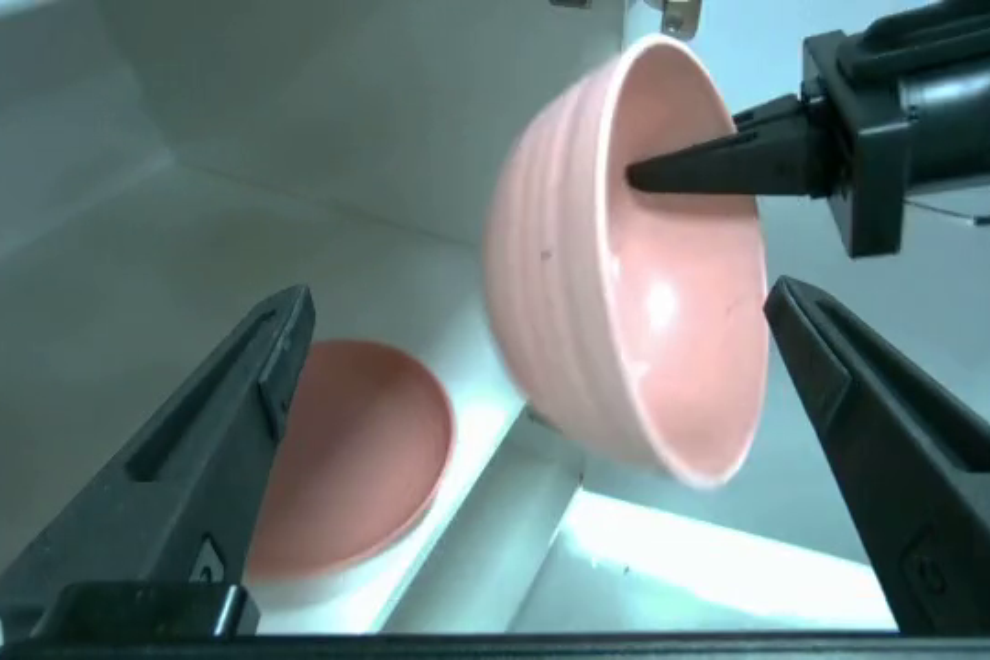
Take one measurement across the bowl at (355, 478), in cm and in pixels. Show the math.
True size ≈ 15.6 cm
Endpoints: (319, 596), (395, 349)
Size in pixels = √((395 - 319)² + (596 - 349)²) = 258 px
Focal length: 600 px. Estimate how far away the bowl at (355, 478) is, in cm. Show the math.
Depth = focal length · true size / size in pixels = 600 · 15.6 / 258 = 36.3 cm
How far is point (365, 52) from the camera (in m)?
0.43
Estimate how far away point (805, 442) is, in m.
0.53
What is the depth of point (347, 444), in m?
0.36
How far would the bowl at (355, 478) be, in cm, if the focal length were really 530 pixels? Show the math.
Depth = focal length · true size / size in pixels = 530 · 15.6 / 258 = 32.0 cm
